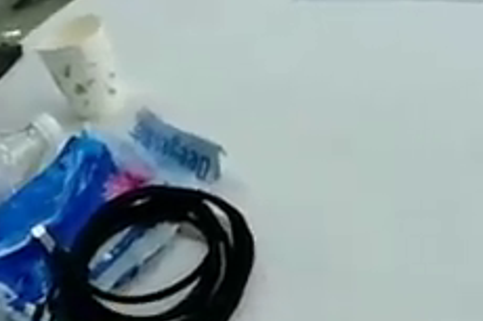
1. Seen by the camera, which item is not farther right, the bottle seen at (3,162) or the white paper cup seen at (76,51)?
the bottle
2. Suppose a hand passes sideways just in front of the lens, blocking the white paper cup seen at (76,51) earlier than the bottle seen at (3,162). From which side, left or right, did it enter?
right
